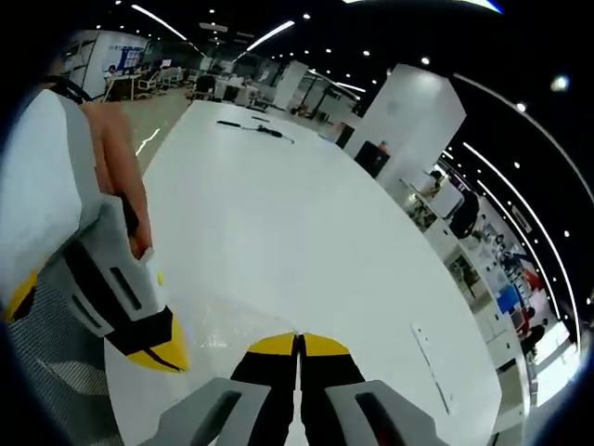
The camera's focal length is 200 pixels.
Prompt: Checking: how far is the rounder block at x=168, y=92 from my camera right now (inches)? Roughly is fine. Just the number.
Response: rounder block not found

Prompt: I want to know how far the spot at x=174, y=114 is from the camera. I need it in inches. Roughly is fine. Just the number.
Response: 102

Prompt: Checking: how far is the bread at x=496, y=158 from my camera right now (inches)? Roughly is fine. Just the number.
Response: not in frame

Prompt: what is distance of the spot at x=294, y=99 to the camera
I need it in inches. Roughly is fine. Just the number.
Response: 189

